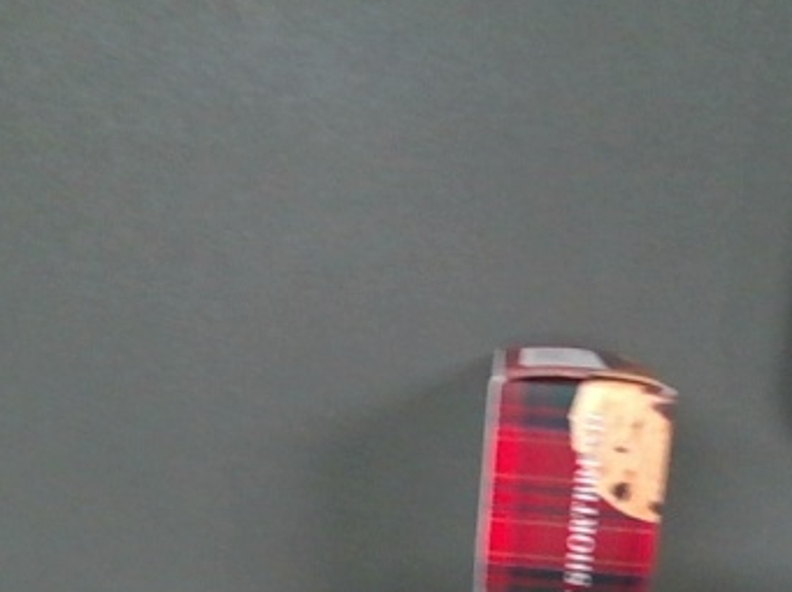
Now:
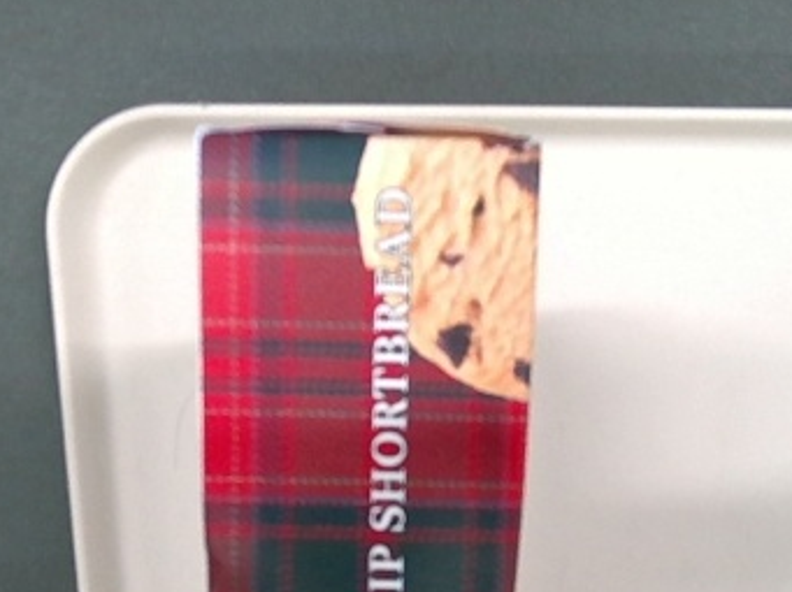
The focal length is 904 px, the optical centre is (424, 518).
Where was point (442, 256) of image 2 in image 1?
moved
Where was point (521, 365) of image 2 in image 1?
moved
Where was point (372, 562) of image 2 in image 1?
moved
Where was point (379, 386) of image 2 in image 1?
moved
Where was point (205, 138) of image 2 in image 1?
moved
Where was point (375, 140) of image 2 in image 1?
moved
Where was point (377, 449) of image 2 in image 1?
moved
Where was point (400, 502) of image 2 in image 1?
moved
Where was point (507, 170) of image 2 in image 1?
moved
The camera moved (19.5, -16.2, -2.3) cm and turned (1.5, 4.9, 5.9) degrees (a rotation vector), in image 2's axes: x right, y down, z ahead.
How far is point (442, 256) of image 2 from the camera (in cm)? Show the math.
In image 1: it moved, so can't triangulate
Depth by eye: about 10.2 cm
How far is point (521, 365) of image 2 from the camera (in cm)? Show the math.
In image 1: it moved, so can't triangulate
Depth by eye: about 10.5 cm
